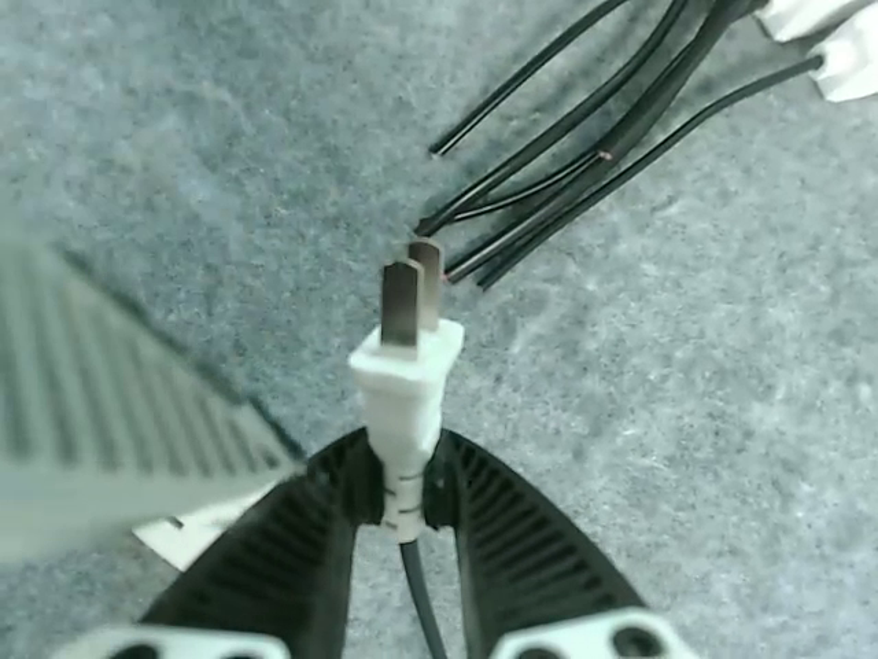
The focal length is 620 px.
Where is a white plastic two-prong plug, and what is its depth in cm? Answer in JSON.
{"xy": [404, 363], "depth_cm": 8.8}
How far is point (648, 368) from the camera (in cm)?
18.4
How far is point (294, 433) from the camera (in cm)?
17.1
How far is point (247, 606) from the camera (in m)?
0.08
